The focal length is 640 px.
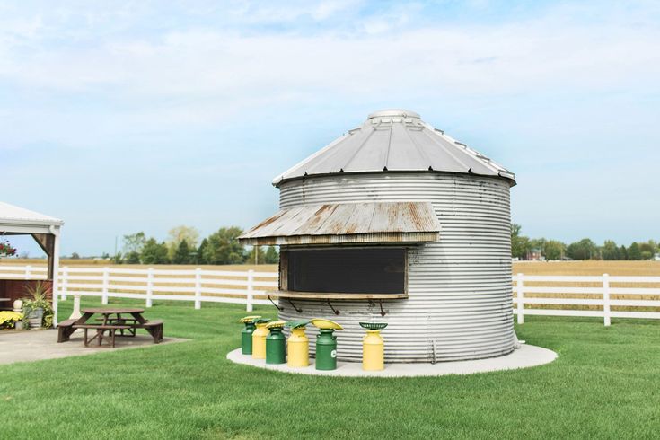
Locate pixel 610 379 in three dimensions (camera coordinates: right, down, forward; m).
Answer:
(3.92, 2.23, 8.97)

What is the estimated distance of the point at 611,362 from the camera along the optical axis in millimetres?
10547

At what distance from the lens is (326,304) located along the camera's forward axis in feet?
35.6

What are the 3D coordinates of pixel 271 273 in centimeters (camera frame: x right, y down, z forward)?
(-192, 176, 2112)

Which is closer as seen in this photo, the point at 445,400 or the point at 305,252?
the point at 445,400

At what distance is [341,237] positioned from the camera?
9.84 metres

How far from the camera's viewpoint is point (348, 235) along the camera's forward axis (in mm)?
9805

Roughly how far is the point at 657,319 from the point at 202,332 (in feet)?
43.9

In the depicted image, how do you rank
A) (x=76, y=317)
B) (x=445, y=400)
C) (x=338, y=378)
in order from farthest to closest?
1. (x=76, y=317)
2. (x=338, y=378)
3. (x=445, y=400)

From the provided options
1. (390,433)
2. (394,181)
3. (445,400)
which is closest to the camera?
(390,433)

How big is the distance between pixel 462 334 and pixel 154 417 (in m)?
5.62

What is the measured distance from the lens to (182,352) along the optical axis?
1147 cm

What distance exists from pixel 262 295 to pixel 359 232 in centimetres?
1422

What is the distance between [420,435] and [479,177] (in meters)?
5.96

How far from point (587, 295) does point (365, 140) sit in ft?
67.6

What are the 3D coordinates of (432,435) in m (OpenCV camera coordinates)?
(0.99, 2.08, 6.20)

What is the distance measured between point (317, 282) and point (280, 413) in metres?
7.23

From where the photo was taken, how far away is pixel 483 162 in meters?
11.8

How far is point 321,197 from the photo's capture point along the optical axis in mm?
11336

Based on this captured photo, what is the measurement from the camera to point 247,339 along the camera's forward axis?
36.6 feet

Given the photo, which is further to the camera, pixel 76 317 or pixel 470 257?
pixel 76 317

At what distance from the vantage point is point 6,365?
33.7ft

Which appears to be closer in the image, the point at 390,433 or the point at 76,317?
the point at 390,433
